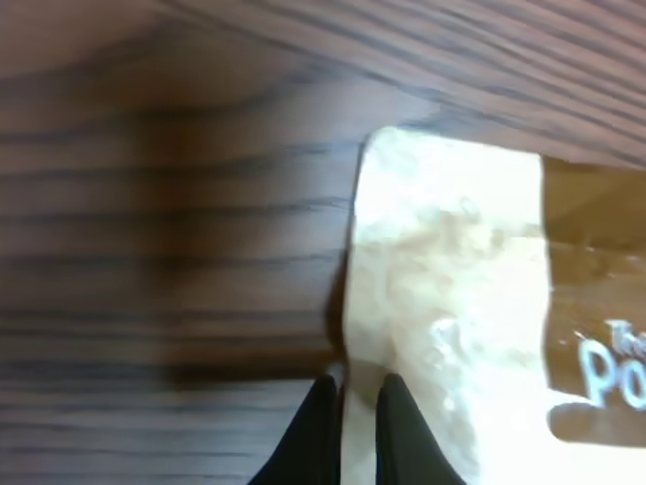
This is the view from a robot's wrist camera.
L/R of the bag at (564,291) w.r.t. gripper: right
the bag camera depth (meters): 0.109
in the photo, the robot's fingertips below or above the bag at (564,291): below
